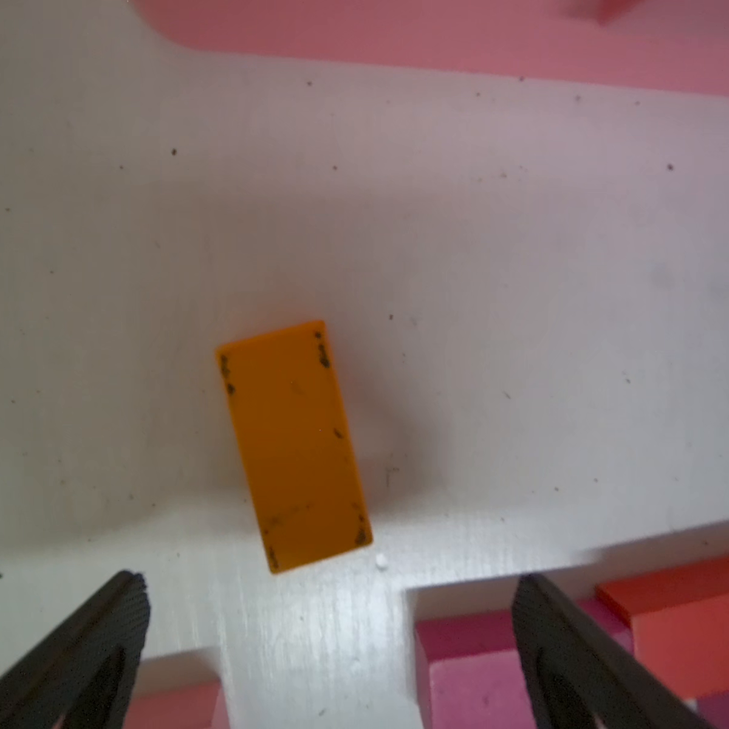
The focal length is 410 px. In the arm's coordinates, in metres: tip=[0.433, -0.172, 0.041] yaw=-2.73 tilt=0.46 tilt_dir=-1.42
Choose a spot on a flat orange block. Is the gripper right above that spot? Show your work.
Flat orange block: at (294, 446)
Spot straight below the gripper: (328, 569)
Offset right in the picture ~ -0.008 m
Offset up in the picture ~ 0.031 m
Picture right, in the arm's axes = (cos(yaw), sin(yaw)) = (cos(-2.73), sin(-2.73)) = (-0.916, -0.400)
Picture up, in the arm's axes = (-sin(yaw), cos(yaw)) = (0.400, -0.916)
Move = offset right * picture right + offset up * picture up = -0.008 * (-0.916, -0.400) + 0.031 * (0.400, -0.916) = (0.020, -0.025) m
Goal = tip + move = (0.433, -0.172) + (0.020, -0.025) = (0.453, -0.197) m
Length of the move = sqrt(0.020**2 + (-0.025)**2) = 0.032 m
Lined up (within 0.02 m)? 0.032 >= 0.02, so no
